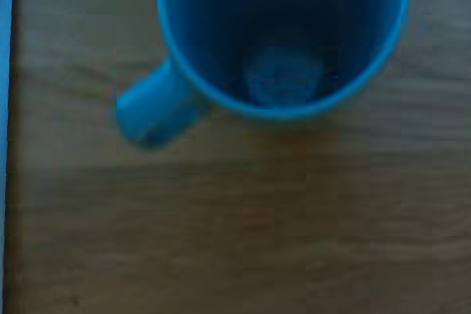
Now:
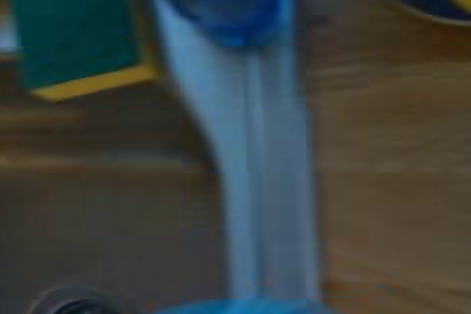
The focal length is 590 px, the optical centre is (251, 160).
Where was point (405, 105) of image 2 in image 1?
out of view
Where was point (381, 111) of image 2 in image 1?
out of view
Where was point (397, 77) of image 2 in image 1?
out of view
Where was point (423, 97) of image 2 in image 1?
out of view
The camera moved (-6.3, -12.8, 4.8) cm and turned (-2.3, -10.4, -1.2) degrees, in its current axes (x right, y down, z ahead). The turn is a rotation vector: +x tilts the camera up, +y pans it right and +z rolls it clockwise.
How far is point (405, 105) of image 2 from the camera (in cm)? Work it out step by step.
Match in image 1: out of view, so can't triangulate
Depth by eye: about 26.7 cm
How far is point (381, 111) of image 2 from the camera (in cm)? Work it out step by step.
Match in image 1: out of view, so can't triangulate
Depth by eye: about 26.9 cm
